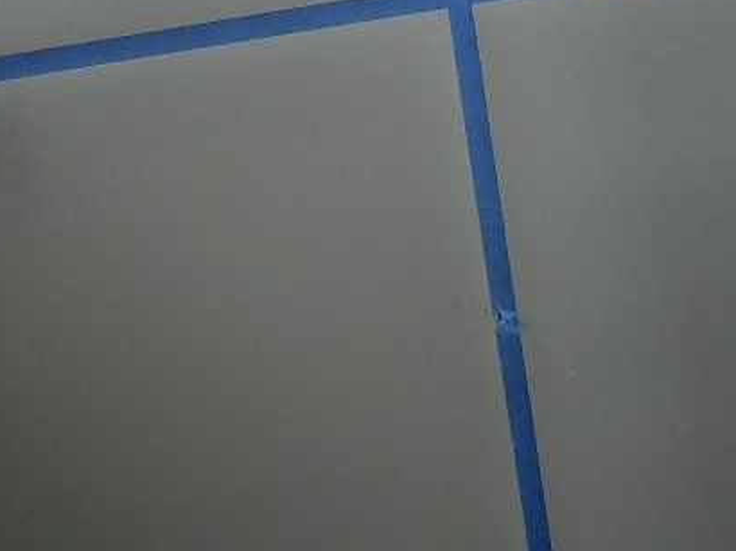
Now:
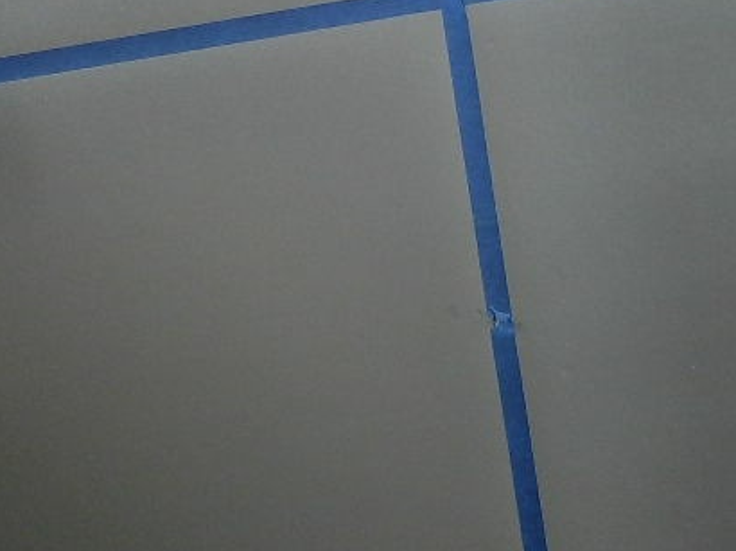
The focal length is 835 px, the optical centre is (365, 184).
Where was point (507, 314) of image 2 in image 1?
[512, 313]
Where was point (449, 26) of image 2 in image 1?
[455, 25]
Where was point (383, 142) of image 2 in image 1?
[388, 141]
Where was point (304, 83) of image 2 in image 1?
[309, 82]
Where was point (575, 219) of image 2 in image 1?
[580, 219]
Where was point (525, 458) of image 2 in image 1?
[529, 457]
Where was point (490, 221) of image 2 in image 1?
[496, 220]
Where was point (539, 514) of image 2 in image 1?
[543, 513]
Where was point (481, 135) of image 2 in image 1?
[487, 134]
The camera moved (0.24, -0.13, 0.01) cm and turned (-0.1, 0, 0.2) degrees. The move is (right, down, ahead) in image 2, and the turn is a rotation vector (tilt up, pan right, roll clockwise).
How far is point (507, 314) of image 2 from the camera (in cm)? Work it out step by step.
Same point in image 1: (512, 313)
Lens distortion: small
Without the rotation = (512, 313) rotated by (0.1, 0, -0.2) degrees = (512, 311)
Shift in x = 512 − 507 = 5 px, too small to triangulate
Depth ≈ 34.5 cm
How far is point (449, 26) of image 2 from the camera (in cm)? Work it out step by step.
Same point in image 1: (455, 25)
Lens distortion: small
Without the rotation = (455, 25) rotated by (0.1, 0, -0.2) degrees = (454, 23)
Shift in x = 454 − 449 = 5 px, too small to triangulate
Depth ≈ 33.6 cm
